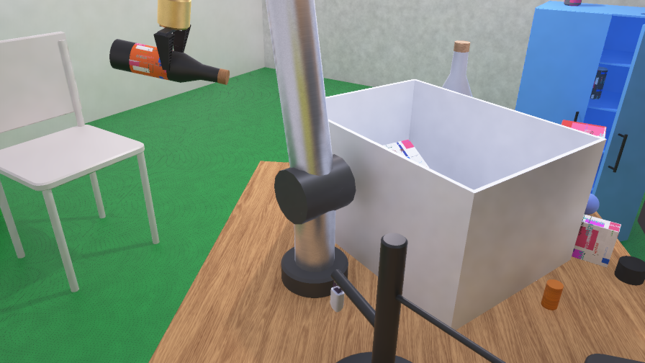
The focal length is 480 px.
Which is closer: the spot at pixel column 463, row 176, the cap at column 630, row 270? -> cap at column 630, row 270
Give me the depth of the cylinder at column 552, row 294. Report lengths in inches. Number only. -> 27.3
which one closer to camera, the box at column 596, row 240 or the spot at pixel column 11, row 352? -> box at column 596, row 240
